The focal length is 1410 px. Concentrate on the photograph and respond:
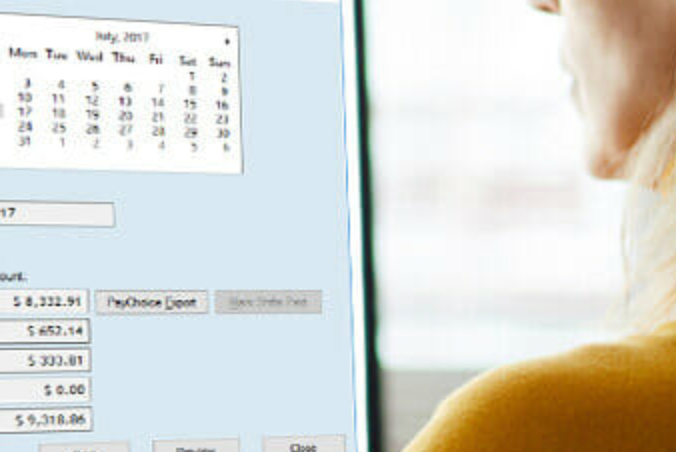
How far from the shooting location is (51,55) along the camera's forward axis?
91 cm

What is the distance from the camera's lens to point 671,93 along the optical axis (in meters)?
0.82

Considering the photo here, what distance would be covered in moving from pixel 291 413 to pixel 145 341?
0.11 metres

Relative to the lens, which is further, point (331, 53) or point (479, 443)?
point (331, 53)

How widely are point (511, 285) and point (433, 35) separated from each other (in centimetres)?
67

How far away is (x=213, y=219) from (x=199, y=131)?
59 millimetres

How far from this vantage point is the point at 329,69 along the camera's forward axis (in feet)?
3.25

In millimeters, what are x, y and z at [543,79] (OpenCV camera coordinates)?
(523, -375, 3695)

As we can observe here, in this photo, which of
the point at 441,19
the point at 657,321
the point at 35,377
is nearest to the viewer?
the point at 657,321

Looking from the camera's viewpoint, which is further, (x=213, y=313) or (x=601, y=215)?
(x=601, y=215)

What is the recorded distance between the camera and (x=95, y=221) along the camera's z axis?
90 centimetres

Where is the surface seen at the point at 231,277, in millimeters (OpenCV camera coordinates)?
(-71, 34, 936)

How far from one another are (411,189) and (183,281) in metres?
2.69

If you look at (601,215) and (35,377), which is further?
(601,215)

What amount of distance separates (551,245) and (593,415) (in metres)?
3.13

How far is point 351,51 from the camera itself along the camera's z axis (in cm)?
100

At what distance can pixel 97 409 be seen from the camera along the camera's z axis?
90 cm

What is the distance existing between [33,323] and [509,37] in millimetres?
2880

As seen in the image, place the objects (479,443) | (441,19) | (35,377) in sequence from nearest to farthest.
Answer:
1. (479,443)
2. (35,377)
3. (441,19)

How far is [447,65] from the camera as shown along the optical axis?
3623mm

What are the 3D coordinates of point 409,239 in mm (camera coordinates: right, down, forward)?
(177, 34, 3582)

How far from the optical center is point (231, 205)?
944mm

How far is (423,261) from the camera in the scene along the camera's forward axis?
359cm
